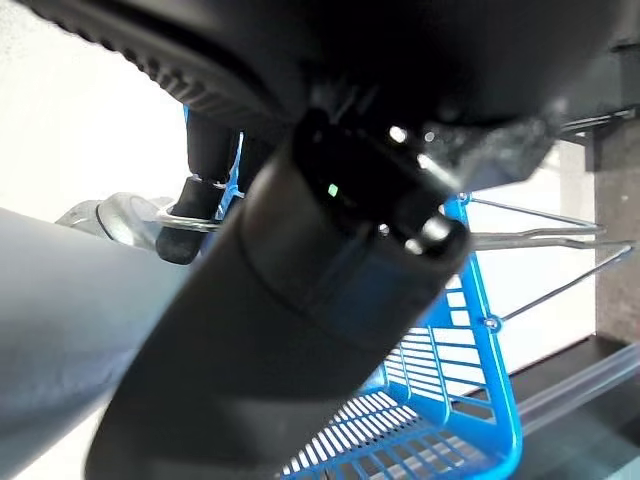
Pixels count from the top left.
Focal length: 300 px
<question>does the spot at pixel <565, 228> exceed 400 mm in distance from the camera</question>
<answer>yes</answer>
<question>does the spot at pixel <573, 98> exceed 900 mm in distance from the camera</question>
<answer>no</answer>
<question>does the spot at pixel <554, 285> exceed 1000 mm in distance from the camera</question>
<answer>no</answer>
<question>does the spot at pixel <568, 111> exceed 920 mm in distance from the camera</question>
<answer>no</answer>
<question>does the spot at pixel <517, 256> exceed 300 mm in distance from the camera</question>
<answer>yes</answer>
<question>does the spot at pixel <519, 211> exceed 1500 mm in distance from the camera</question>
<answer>no</answer>
